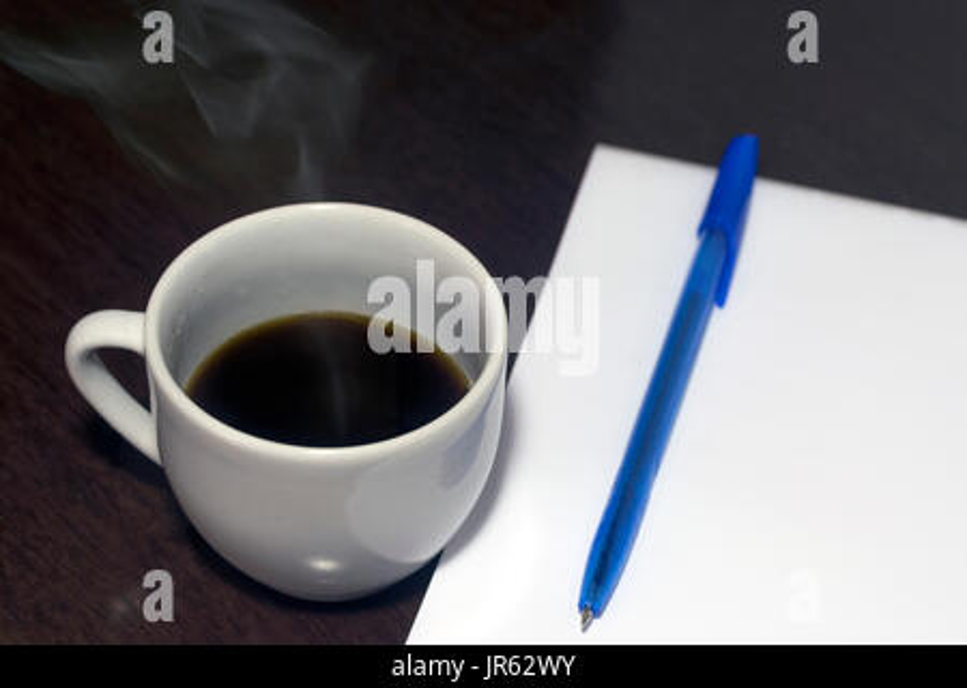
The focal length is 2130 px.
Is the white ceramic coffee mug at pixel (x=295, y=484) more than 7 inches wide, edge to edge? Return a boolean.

False

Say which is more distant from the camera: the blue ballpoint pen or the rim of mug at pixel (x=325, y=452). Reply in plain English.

When the blue ballpoint pen and the rim of mug at pixel (x=325, y=452) are compared by camera distance, the farther is the blue ballpoint pen.

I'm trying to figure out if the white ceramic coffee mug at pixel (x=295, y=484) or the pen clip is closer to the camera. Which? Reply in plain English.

The white ceramic coffee mug at pixel (x=295, y=484) and the pen clip differ in depth, and the closer of them is the white ceramic coffee mug.

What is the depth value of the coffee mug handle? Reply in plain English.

The z-distance from the camera to the coffee mug handle is 18.2 inches.

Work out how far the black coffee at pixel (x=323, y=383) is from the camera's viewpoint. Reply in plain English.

From the lens, the black coffee at pixel (x=323, y=383) is about 18.8 inches away.

